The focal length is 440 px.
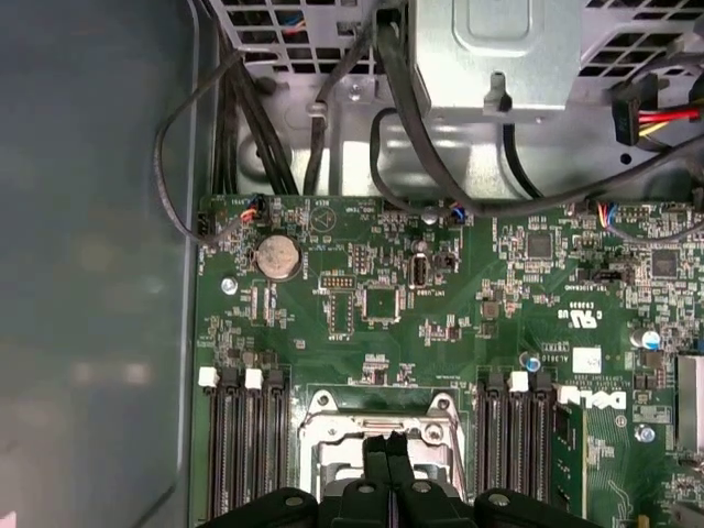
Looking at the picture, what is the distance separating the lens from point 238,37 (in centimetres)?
18.6

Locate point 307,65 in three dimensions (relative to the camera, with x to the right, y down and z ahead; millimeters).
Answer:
(-21, -99, 209)

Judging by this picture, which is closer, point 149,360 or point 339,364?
point 149,360

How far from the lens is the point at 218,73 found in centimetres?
19.5

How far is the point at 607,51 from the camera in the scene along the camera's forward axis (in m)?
0.19

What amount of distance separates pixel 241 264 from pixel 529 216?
0.14 meters

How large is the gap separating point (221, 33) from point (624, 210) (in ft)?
0.68

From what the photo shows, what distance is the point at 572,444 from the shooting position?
0.17 meters

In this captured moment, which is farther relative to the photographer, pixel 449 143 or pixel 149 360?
pixel 449 143

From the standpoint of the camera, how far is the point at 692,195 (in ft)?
0.66

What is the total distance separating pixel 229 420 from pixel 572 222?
18.5 centimetres

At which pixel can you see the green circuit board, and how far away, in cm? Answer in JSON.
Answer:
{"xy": [441, 297], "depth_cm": 20.4}

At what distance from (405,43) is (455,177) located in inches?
3.52

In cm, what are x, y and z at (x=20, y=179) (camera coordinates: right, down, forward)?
(-8.2, -2.2, 10.6)

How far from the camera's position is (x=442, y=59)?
12.7 centimetres

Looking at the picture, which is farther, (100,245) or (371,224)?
(371,224)

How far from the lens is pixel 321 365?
20.5 centimetres

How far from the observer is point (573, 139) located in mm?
219
